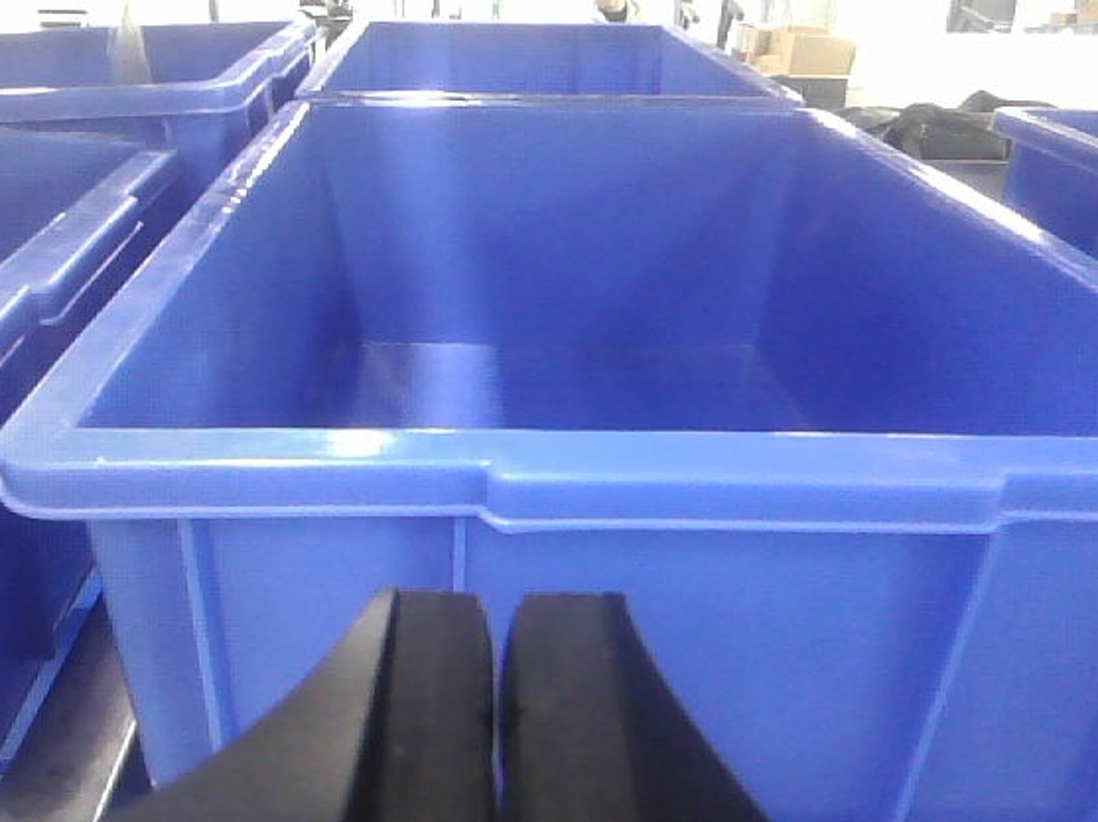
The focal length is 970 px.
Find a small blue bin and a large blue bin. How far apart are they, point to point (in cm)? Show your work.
Small blue bin: at (1065, 182), depth ≈ 56.8 cm
Large blue bin: at (481, 60), depth ≈ 102.0 cm
Gap in the image plane ≈ 41.1 cm
Depth gap = 102.0 - 56.8 = 45.2 cm
Total distance = √(gap in the image plane² + depth gap²) = √(41.1² + 45.2²) = 61.1 cm
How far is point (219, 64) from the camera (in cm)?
81.8
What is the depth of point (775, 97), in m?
0.654
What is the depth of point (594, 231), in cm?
65.7
